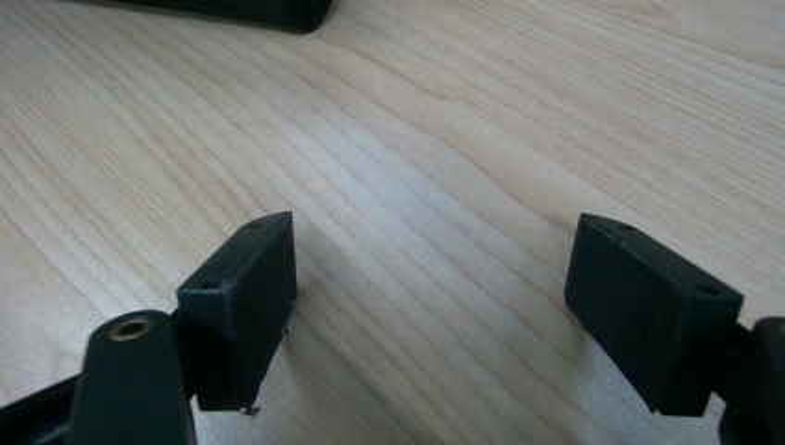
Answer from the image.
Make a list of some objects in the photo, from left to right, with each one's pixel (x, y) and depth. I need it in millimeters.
1. black object: [141, 371]; 56 mm
2. black object: [671, 327]; 64 mm

